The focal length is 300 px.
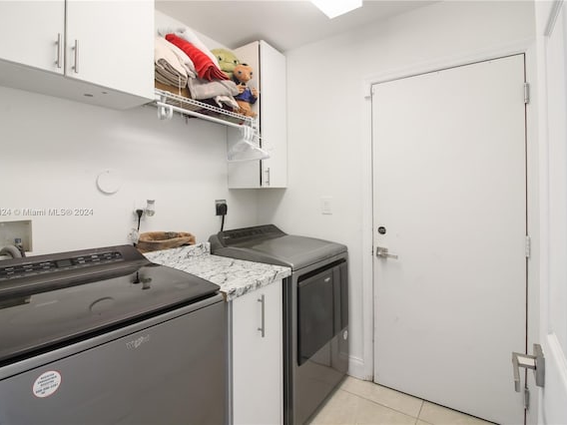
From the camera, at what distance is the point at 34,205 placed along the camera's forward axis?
137cm

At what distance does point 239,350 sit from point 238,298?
233 millimetres

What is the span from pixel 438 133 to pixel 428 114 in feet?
0.46

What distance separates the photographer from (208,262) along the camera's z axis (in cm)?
175

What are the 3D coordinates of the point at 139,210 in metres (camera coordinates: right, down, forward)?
(-0.86, -0.02, 1.77)

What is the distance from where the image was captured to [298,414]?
5.41ft

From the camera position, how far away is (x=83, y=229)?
60.3 inches

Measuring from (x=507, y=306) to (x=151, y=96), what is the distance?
224cm

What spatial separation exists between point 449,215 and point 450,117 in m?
0.61

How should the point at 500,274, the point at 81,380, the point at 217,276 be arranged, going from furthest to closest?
the point at 500,274, the point at 217,276, the point at 81,380

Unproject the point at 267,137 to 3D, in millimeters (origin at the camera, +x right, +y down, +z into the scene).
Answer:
(-125, -572, 2244)

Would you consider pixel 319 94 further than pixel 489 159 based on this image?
Yes

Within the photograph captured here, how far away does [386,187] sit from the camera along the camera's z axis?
6.72ft

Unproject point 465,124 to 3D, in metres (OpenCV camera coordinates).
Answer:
(1.09, -0.53, 1.77)

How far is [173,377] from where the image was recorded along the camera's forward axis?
1.00 meters

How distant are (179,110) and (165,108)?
0.29 ft

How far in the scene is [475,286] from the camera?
1779mm

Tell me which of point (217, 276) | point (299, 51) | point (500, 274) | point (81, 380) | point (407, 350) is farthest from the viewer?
point (299, 51)

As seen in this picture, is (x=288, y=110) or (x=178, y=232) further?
(x=288, y=110)

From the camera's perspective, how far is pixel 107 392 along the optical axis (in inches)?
32.8

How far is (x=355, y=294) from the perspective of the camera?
7.25ft

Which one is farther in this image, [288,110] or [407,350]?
[288,110]

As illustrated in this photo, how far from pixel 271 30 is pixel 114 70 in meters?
1.29
